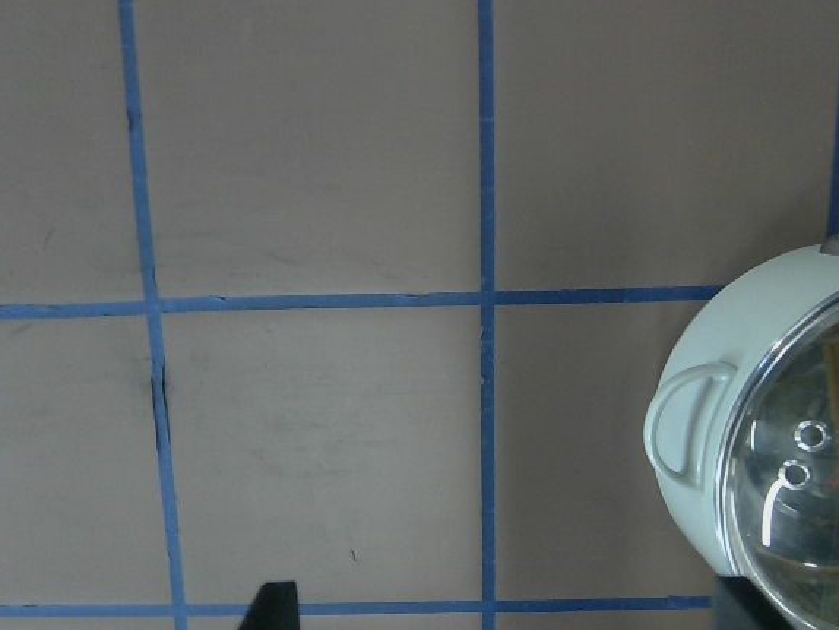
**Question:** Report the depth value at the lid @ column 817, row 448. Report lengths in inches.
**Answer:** about 17.4in

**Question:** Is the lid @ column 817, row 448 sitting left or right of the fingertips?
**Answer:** right

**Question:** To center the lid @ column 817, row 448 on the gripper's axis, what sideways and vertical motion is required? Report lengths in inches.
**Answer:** right by 9.1in / down by 1.4in

